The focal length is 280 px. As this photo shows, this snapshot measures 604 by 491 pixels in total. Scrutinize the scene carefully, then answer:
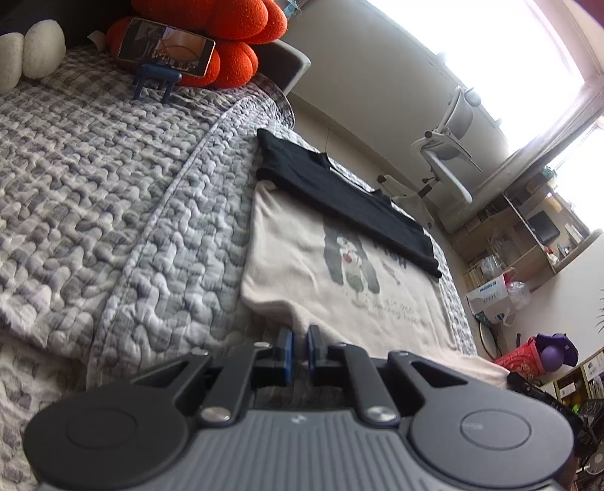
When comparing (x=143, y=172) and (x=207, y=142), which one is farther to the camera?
(x=207, y=142)

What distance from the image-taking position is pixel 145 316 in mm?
187

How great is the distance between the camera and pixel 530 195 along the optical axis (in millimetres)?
2015

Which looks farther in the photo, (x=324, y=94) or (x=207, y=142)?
(x=324, y=94)

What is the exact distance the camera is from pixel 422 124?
2.026m

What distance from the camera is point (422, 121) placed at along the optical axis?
2.011 metres

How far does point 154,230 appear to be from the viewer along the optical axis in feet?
0.774

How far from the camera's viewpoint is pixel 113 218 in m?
0.227

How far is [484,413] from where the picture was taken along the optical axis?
0.168ft

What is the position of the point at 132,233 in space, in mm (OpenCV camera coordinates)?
(-154, -30, 229)

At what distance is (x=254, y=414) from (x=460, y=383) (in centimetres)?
5.9

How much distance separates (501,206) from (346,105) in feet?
5.514

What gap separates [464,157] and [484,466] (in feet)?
7.970

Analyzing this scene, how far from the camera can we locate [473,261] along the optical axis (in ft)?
7.707

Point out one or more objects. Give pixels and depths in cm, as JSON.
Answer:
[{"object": "cream shirt", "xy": [321, 271], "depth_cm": 32.8}]

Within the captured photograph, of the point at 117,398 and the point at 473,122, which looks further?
the point at 473,122

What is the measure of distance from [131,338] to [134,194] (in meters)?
0.160

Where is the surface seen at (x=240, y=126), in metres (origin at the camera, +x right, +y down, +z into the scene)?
(-0.097, -0.234, 0.427)
